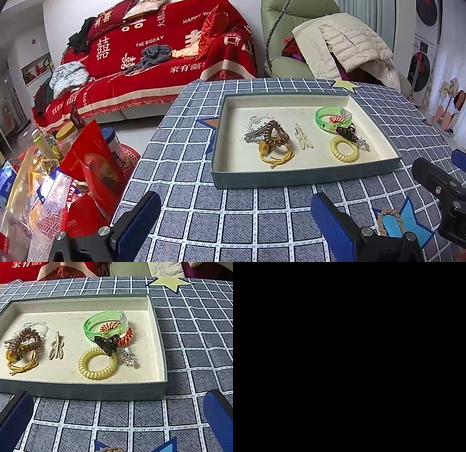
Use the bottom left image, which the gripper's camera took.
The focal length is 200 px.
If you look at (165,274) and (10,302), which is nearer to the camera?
(10,302)

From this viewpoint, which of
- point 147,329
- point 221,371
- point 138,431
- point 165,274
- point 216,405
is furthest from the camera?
point 165,274

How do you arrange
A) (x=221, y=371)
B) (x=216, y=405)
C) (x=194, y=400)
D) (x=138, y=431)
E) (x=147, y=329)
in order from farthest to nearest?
(x=147, y=329), (x=221, y=371), (x=194, y=400), (x=138, y=431), (x=216, y=405)

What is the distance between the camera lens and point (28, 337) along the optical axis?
1.041 ft

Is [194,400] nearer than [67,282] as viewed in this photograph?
Yes

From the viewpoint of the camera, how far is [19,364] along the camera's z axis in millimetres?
286

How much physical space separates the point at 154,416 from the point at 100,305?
0.799 feet

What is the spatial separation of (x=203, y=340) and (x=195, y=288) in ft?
0.68

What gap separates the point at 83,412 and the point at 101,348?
0.339 ft

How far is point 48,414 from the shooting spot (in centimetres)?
22.9

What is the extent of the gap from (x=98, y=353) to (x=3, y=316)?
221mm

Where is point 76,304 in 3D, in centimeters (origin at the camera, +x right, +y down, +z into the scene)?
(-7.9, -10.2, 38.5)

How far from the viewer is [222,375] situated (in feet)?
0.85

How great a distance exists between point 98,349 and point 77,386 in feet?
0.29

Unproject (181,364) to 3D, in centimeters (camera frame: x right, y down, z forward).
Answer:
(9.3, 1.1, 28.1)

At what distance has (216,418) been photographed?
9.1 centimetres

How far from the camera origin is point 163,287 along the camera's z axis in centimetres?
46.5

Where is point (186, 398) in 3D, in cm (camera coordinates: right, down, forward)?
(8.7, 5.3, 24.0)

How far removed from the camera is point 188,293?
441 millimetres

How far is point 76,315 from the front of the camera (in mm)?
379

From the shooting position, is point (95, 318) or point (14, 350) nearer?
point (14, 350)

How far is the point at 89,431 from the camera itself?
0.703 feet

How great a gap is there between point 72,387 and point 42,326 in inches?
7.18
